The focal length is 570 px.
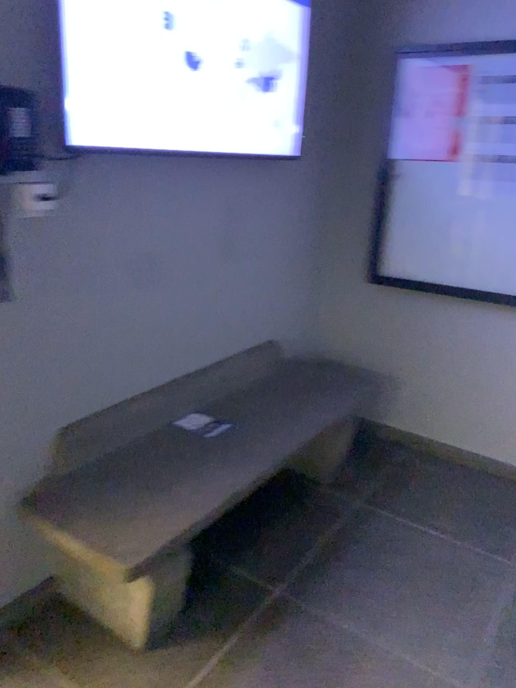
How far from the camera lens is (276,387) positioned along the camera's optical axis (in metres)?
2.69

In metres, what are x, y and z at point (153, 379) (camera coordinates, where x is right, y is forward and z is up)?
(-0.42, 2.29, -0.17)

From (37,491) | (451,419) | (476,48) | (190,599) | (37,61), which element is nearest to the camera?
(37,61)

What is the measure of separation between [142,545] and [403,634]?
958 millimetres

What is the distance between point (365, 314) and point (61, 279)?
1.77 meters

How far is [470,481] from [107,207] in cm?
214

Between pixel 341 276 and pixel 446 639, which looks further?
pixel 341 276

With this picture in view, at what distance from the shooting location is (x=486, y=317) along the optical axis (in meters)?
2.74

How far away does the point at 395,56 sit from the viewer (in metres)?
2.70

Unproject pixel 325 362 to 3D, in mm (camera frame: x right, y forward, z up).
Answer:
(388, 3236, -150)

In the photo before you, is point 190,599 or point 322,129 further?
point 322,129

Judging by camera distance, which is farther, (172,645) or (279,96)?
(279,96)

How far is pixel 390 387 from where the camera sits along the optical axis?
3.12 metres

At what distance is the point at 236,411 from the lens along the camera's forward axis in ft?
7.93

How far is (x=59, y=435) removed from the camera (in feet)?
6.29

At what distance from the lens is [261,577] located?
6.91ft

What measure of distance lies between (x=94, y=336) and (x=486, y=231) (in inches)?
71.8

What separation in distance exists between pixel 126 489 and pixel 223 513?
72 cm

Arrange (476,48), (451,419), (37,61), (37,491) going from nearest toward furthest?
(37,61), (37,491), (476,48), (451,419)

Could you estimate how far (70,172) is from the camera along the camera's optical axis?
1.76m

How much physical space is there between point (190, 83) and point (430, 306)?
1.59 metres

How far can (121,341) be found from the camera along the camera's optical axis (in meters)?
2.09

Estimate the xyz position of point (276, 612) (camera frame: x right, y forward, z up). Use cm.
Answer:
(7, 195, -95)
